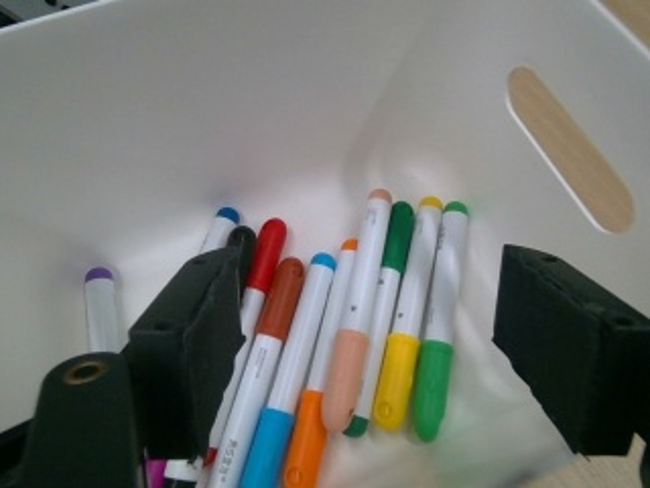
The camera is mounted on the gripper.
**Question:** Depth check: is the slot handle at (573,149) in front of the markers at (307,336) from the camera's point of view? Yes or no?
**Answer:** No

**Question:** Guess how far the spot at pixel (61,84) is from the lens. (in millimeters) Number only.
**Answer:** 169

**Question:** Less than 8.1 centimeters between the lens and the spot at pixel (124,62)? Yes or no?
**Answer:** No

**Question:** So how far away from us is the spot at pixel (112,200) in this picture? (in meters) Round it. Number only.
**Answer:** 0.23

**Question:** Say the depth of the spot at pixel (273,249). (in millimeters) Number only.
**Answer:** 249

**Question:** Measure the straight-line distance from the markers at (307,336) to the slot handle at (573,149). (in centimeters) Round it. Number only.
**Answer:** 22

